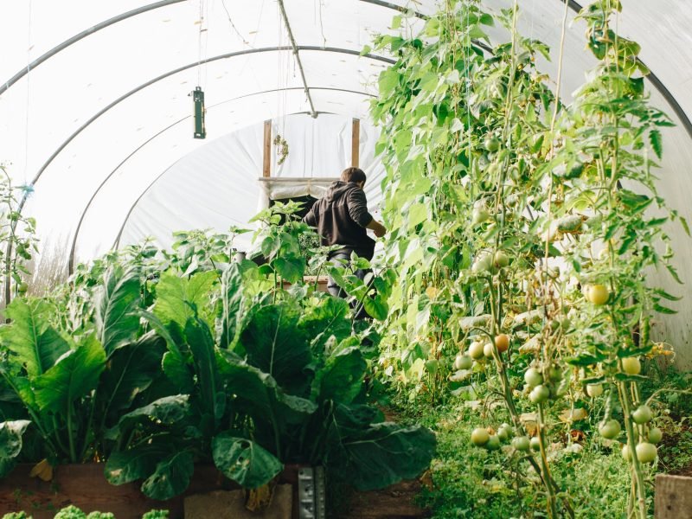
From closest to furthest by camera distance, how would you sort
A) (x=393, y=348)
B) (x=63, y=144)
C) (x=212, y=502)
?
(x=212, y=502) < (x=393, y=348) < (x=63, y=144)

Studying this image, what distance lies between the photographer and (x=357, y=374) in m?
2.22

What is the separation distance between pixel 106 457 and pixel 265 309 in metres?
0.72

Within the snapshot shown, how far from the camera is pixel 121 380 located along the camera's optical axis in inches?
88.3

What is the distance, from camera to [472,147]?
9.36 ft

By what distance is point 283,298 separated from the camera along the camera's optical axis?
2967 millimetres

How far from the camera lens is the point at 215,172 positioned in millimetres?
10805

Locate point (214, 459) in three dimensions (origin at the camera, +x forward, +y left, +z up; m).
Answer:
(1.93, 0.36, -0.55)

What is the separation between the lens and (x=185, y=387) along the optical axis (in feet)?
7.18

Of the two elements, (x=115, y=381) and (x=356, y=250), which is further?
(x=356, y=250)

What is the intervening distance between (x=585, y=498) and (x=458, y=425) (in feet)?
3.32

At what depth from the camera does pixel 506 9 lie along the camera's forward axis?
4.41m

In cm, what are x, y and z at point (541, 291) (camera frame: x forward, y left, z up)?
(190, -53, -9)

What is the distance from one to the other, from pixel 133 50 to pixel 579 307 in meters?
5.96

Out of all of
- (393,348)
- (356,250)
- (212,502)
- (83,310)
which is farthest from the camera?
(356,250)

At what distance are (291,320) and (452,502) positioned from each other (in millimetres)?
845

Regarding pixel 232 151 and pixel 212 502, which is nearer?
pixel 212 502

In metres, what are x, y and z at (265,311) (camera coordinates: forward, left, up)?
(2.22, 0.25, -0.17)

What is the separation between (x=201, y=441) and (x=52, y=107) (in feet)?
16.8

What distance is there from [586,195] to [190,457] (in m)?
1.32

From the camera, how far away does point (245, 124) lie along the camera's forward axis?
10.6 m

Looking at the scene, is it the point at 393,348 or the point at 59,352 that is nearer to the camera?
the point at 59,352

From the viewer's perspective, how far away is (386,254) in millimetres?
4141
